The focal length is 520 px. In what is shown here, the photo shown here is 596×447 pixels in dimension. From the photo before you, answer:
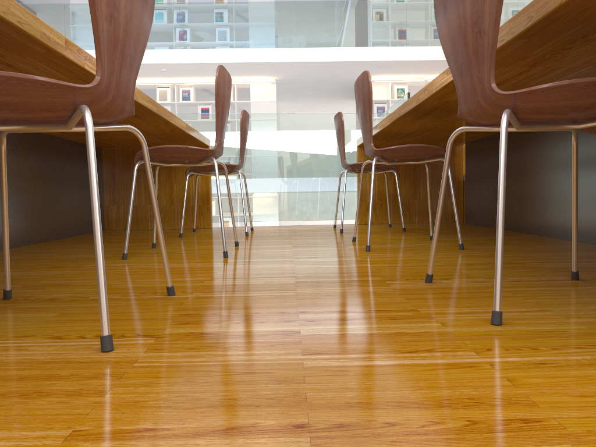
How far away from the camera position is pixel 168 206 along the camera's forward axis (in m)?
3.52

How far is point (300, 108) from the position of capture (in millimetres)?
12659

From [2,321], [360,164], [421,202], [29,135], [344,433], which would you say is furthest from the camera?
[421,202]

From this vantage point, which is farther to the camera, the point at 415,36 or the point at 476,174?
the point at 415,36

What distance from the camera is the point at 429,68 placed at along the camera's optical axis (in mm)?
8833

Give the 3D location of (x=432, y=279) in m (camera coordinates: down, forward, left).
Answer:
(0.13, 1.25, -0.33)

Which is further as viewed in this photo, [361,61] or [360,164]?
[361,61]

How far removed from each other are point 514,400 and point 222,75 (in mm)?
1587

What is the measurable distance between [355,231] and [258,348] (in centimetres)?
166

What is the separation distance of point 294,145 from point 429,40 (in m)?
5.66

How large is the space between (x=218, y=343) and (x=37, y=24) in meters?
0.81

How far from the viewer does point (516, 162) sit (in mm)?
2766

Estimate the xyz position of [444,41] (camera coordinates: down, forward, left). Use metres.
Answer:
(-0.41, 1.15, -0.32)

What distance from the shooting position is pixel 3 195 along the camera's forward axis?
3.57 feet

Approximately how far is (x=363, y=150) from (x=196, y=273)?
2.43 meters

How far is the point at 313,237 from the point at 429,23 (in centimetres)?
688

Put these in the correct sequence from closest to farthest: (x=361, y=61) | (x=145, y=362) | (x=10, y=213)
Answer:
1. (x=145, y=362)
2. (x=10, y=213)
3. (x=361, y=61)

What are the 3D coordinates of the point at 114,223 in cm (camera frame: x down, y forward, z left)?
(0, 352, 125)

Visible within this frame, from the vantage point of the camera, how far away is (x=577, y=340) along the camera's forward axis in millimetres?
755

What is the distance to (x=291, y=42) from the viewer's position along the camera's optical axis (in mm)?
8295

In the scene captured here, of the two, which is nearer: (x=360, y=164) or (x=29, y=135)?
(x=29, y=135)

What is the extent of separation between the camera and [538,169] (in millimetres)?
2530

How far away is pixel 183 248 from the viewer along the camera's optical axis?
2184 millimetres
